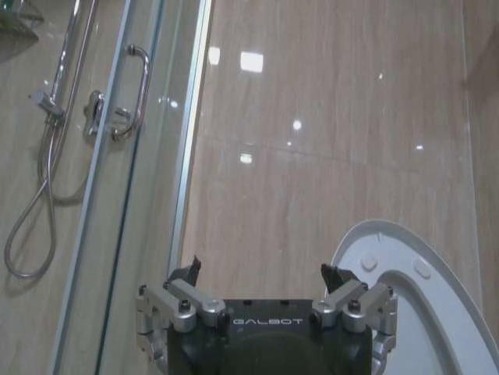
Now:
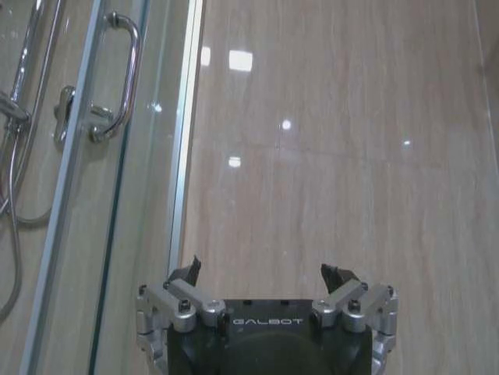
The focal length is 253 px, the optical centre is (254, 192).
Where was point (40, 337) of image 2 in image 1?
[76, 273]
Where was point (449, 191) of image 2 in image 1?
[425, 194]
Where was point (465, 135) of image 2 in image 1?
[444, 144]
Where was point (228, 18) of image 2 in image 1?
[232, 31]
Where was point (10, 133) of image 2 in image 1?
[49, 126]
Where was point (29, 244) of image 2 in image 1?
[61, 217]
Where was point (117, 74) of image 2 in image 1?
[133, 90]
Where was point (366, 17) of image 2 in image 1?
[357, 32]
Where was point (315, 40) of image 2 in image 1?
[308, 52]
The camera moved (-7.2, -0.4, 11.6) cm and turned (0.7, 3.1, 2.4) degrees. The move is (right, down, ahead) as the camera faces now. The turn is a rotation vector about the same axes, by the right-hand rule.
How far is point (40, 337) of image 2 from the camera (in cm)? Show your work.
Same point in image 1: (76, 273)
Lens distortion: small, but non-square pixels can throw off triangulation
Depth by eye ≈ 28.7 cm
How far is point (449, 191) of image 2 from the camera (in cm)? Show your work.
Same point in image 1: (425, 194)
Lens distortion: small
Corrected for the turn = (425, 194) rotated by (-0.7, -3.1, -2.4) degrees = (406, 190)
Disparity in x = 406 - 449 = -43 px
Pixels from centre = 406 - 254 = 152 px
Depth = (focal length * move right - pixels from centre * move ahead) / disparity = (253 * (-7.2) - 152 * 11.6) / (-43) = (-1821.6 - 1763.2) / (-43) = -3584.8 / (-43) = 83.4 cm
